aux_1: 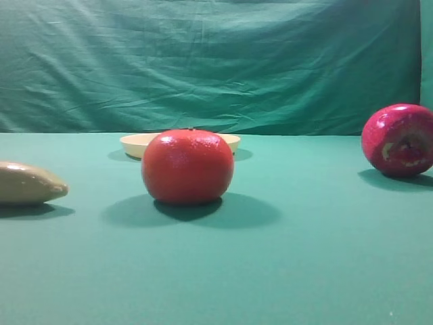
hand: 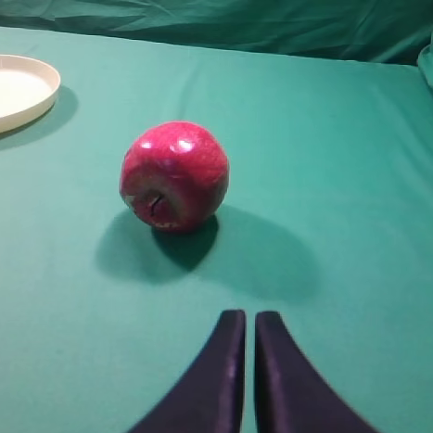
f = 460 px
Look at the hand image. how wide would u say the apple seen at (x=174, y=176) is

7.8 centimetres

